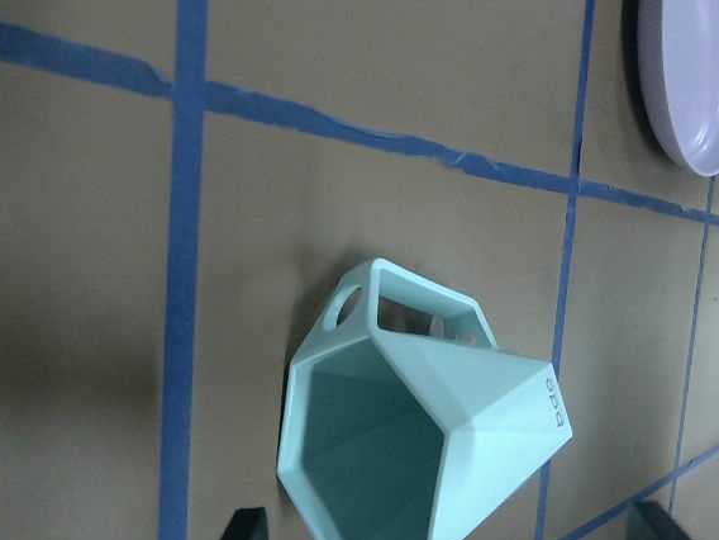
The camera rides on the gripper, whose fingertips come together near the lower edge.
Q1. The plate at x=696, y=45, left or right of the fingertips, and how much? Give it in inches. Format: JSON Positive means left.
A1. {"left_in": -8.5}

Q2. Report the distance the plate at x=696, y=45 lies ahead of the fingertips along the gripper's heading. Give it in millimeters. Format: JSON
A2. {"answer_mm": 321}

